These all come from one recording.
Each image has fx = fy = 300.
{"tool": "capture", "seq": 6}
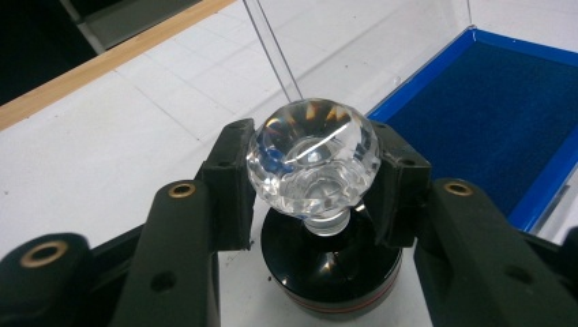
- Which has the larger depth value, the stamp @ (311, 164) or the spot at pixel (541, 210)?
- the spot at pixel (541, 210)
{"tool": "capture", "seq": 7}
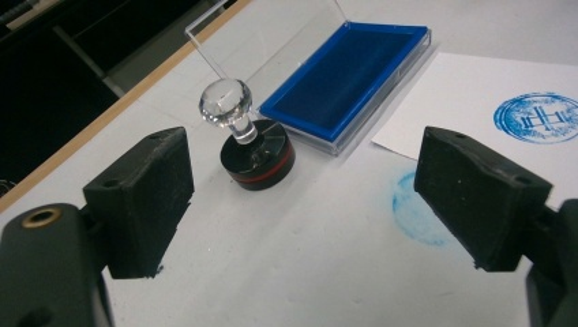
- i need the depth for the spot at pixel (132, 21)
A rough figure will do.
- roughly 58 inches
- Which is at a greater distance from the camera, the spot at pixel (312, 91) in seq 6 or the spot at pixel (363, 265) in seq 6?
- the spot at pixel (312, 91) in seq 6
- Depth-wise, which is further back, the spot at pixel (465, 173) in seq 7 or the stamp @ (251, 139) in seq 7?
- the stamp @ (251, 139) in seq 7
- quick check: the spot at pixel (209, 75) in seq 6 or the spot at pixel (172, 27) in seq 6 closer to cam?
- the spot at pixel (209, 75) in seq 6
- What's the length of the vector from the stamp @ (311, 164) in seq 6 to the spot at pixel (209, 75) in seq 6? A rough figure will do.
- roughly 7 inches
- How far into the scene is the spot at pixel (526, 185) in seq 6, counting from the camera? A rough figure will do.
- roughly 5 inches
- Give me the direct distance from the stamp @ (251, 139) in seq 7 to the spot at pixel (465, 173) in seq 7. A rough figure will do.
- roughly 6 inches
